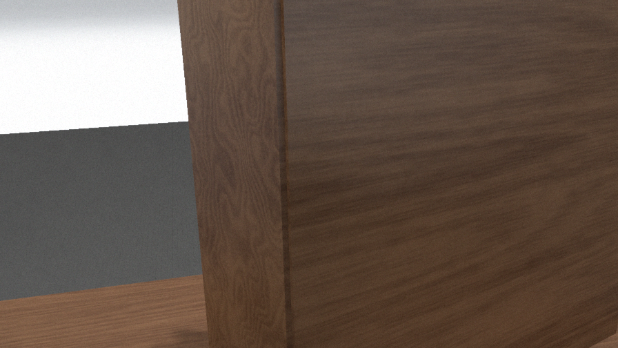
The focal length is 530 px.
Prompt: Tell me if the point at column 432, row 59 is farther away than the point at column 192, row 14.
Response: No

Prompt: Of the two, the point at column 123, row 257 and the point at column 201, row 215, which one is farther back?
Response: The point at column 123, row 257

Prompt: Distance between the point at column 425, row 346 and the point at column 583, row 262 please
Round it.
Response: ~8 inches

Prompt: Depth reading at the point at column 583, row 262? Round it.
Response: ~20 inches

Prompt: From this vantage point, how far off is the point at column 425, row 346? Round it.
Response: ~16 inches

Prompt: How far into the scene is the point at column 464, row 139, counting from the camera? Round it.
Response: ~15 inches

